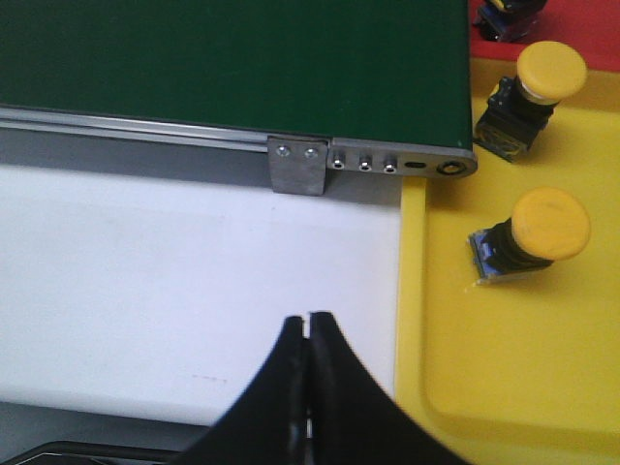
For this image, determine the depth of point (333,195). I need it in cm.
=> about 31.9 centimeters
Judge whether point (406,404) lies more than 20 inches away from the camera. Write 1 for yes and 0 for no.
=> 0
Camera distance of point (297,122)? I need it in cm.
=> about 25.8 centimeters
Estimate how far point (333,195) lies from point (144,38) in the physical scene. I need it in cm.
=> about 14.7 centimeters
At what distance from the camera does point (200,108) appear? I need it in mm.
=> about 259 millimeters
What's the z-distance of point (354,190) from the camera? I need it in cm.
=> about 32.1 centimeters
